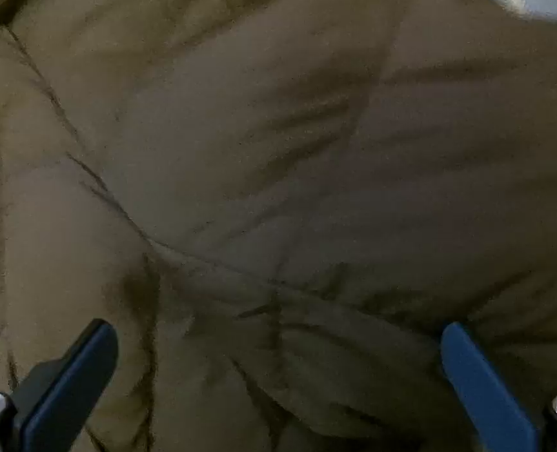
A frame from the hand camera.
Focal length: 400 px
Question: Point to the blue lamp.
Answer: not in this picture

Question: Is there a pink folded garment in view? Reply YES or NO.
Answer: NO

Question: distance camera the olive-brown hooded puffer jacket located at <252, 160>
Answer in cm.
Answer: 14.3 cm

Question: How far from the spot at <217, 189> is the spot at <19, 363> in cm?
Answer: 13.8 cm

